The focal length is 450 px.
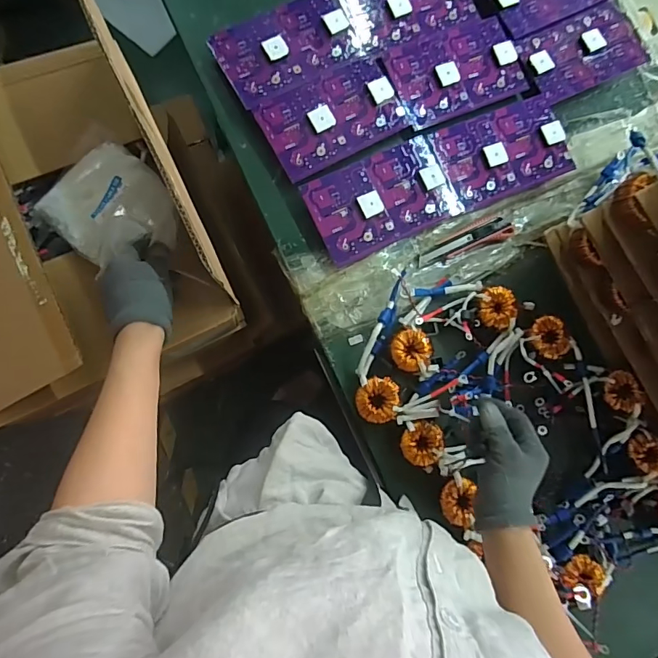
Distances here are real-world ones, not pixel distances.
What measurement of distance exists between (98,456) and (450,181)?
0.547m

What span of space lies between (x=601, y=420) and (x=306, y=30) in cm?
69.0

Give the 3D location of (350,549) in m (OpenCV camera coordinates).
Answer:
(0.015, 0.152, 0.323)

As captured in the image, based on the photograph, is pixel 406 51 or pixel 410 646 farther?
pixel 406 51

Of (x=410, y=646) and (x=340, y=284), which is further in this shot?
(x=340, y=284)

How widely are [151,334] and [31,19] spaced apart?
1.482 metres

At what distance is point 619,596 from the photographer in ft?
2.128

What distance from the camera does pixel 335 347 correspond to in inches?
24.81

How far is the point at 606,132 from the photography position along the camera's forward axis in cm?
68.2

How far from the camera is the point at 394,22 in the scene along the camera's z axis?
0.641 meters

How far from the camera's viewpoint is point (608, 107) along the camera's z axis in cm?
69.3

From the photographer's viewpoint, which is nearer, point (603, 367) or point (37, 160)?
point (37, 160)

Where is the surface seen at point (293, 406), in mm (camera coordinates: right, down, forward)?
(-101, 216, 1294)

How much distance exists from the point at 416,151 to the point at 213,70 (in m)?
0.322

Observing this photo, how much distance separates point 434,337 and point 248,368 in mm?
787

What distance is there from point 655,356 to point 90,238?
71.7 cm

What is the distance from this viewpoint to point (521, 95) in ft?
2.181

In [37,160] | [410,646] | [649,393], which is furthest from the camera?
[649,393]

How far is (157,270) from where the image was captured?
48.0 cm

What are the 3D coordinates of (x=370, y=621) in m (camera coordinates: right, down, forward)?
(0.023, 0.160, 0.258)

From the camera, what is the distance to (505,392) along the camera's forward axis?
64.4 cm

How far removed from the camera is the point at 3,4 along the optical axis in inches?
49.25

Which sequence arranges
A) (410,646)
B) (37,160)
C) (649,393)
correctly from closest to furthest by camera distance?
(410,646), (37,160), (649,393)
